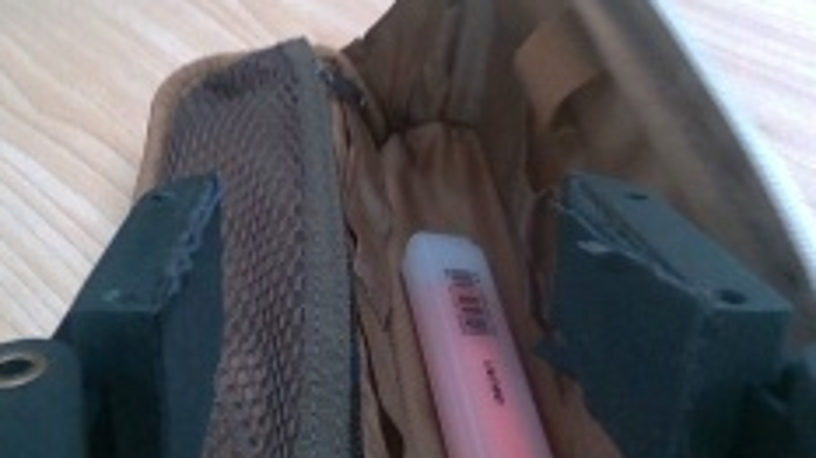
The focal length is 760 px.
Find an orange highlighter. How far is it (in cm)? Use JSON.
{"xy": [495, 452], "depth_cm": 18.1}
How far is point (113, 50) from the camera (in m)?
0.334
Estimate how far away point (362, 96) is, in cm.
25.5
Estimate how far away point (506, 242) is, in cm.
22.7
